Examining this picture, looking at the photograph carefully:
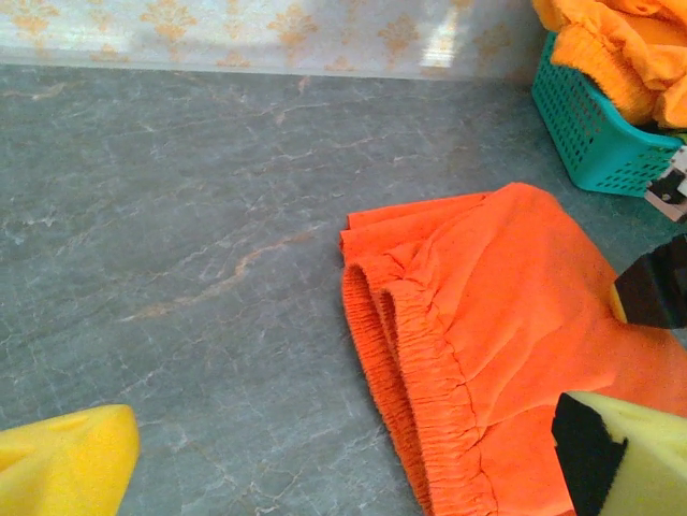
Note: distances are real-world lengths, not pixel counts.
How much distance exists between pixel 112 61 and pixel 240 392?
1.366 ft

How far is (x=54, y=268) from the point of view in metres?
0.33

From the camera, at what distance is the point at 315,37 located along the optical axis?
53.1 centimetres

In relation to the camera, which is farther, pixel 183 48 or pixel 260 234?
pixel 183 48

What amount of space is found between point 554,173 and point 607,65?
0.13m

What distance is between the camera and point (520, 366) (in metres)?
0.30

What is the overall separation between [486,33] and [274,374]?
54.1 cm

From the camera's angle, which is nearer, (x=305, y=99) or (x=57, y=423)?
(x=57, y=423)

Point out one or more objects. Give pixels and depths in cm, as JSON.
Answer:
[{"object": "basket", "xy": [584, 123], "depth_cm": 46.3}]

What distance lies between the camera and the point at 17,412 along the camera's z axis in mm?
268

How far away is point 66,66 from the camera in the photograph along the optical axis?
45.6cm

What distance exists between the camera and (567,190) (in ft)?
1.62

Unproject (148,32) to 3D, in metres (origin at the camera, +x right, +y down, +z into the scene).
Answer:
(-0.219, -0.261, 0.484)

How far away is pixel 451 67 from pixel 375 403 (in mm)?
505

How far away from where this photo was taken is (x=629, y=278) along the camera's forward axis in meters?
0.34

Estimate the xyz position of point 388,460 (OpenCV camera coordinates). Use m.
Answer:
(0.035, 0.140, 0.292)

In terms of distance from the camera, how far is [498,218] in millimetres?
380

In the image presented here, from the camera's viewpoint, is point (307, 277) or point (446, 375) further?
point (307, 277)
